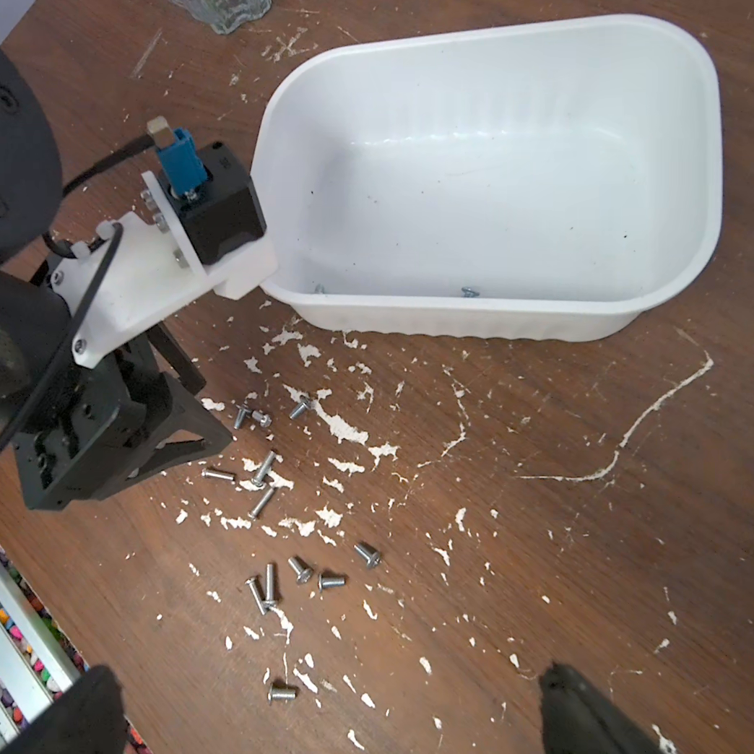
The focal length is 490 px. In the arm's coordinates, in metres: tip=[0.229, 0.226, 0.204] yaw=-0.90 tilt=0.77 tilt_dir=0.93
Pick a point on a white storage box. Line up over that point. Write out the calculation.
White storage box: pixel (488, 175)
Where the gripper would land: (408, 613)
Offset right in the image ≈ 0.063 m
Offset up in the image ≈ 0.261 m
Image right, in the arm's axes = (cos(yaw), sin(yaw)) = (cos(-0.90), sin(-0.90)) = (0.622, -0.783)
Image up, in the arm's axes = (-sin(yaw), cos(yaw)) = (0.783, 0.622)
Move = offset right * image right + offset up * image up = 0.063 * (0.622, -0.783) + 0.261 * (0.783, 0.622) = (0.244, 0.113) m
Target = tip + move = (0.229, 0.226) + (0.244, 0.113) = (0.473, 0.339) m
Distance to move = sqrt(0.244^2 + 0.113^2) = 0.269 m
Lined up to begin with (within 0.02 m)? 0.269 >= 0.02, so no
